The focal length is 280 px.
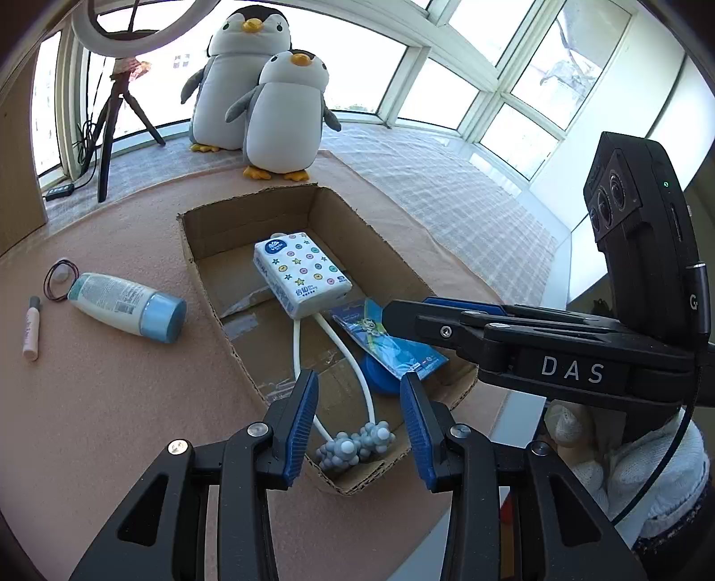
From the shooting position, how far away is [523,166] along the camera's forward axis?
4.068ft

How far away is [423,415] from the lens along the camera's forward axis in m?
0.09

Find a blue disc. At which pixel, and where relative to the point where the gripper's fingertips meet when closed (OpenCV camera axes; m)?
(380, 380), offset (0.019, 0.033, 0.105)

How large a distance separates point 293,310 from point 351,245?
12.3 centimetres

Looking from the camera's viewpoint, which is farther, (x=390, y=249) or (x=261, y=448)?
(x=390, y=249)

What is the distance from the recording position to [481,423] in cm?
26.7

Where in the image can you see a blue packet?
[389,344]

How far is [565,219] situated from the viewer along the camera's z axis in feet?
3.89

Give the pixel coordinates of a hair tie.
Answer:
(58, 279)

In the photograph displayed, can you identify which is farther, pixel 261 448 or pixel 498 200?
pixel 498 200

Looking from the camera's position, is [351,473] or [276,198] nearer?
[351,473]

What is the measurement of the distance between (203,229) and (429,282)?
0.29m

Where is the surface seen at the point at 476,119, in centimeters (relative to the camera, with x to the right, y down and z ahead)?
(67.0, -105.0, 120.8)

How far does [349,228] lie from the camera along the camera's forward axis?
0.980 ft

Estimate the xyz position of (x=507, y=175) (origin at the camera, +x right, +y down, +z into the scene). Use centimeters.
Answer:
(76.8, -66.0, 116.3)

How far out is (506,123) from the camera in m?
1.17

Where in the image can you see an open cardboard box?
(196, 250)

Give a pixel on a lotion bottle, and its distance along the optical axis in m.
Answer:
(125, 308), 0.175 m

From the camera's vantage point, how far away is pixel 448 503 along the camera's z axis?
0.20 meters

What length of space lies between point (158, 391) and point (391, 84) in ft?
3.35

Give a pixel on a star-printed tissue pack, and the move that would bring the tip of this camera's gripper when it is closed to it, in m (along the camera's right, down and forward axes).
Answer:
(304, 272), offset (-0.044, -0.060, 0.091)

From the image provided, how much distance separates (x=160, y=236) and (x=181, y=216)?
0.10 m

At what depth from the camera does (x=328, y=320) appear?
0.27 metres
